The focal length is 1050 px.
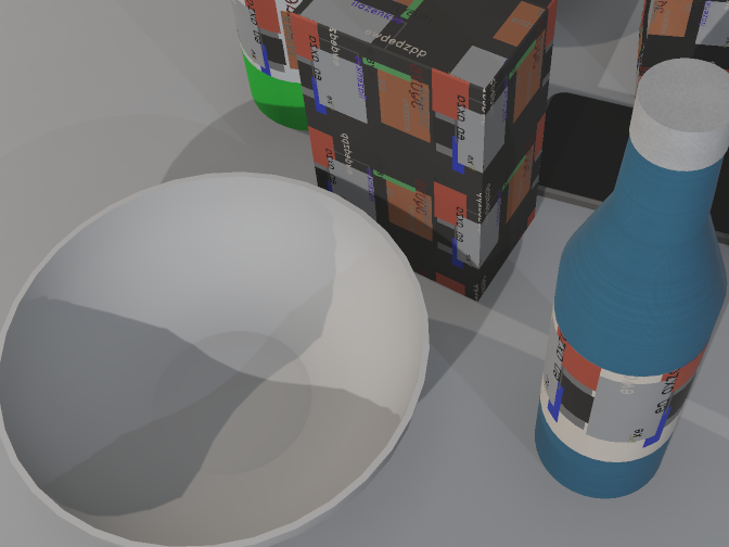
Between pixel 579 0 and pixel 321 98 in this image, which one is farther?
pixel 579 0

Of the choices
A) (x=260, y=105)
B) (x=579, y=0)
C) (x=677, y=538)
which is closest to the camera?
(x=677, y=538)

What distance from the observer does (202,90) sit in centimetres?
64.8

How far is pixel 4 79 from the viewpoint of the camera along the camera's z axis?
0.665m

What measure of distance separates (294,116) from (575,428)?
0.268 meters

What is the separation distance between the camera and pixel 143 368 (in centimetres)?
53.1

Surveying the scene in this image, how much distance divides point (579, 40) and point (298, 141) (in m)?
0.186

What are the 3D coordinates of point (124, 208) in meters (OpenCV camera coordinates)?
(-0.120, -0.032, 0.523)

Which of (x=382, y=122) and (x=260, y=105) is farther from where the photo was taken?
(x=260, y=105)

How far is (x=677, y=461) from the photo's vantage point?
0.490m

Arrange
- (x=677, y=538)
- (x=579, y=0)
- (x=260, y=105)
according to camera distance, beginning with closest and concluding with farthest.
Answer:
(x=677, y=538) < (x=260, y=105) < (x=579, y=0)

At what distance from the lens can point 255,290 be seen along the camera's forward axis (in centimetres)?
54.8

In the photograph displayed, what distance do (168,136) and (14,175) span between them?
3.65 inches

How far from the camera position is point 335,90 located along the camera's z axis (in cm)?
47.6

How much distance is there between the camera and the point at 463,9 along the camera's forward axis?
0.446m

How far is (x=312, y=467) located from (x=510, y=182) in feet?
0.539

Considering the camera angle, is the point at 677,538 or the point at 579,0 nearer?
the point at 677,538

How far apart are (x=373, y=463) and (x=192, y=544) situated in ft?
0.290

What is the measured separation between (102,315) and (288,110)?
0.167 meters

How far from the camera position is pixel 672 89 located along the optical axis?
12.23 inches

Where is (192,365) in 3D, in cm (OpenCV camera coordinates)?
(-8.7, 4.6, 53.2)

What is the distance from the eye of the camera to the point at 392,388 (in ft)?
1.614

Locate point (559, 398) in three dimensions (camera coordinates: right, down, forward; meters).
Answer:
(0.080, 0.052, 0.434)
